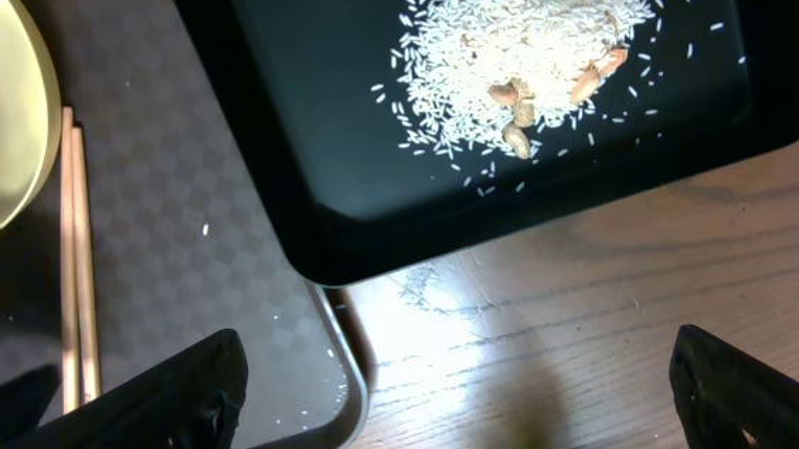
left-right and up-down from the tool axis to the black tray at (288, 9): Left: 9 cm, up: 6 cm.
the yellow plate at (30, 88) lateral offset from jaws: Left: 22 cm.
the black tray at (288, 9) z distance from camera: 24 cm.
